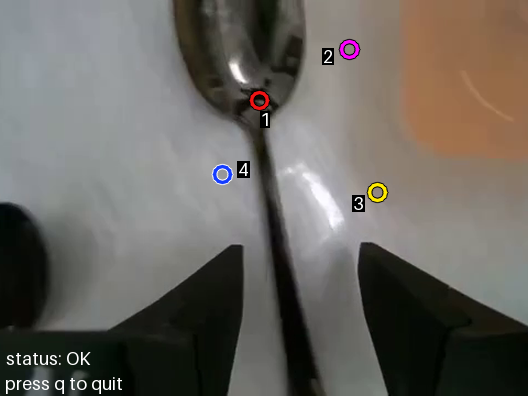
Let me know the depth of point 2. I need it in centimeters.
13.6 cm

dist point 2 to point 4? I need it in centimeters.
6.8 cm

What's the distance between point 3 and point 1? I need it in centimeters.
5.3 cm

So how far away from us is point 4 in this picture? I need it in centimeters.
12.5 cm

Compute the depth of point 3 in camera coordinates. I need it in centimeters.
12.7 cm

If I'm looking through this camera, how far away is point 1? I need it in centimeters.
12.4 cm

